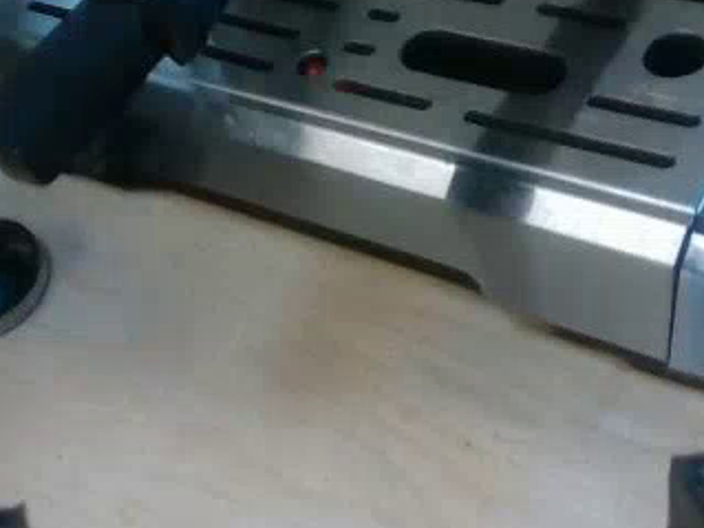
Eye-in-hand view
sensor-to-spot at pixel column 645, row 484 distance: 38.0 centimetres
straight-line distance the spot at pixel column 605, row 478 to the spot at pixel column 89, row 281: 20.3 centimetres
nearest pick (the spot at pixel column 179, row 308, the spot at pixel column 680, row 202): The spot at pixel column 680, row 202
camera range to the spot at pixel column 674, row 215: 36.2 centimetres
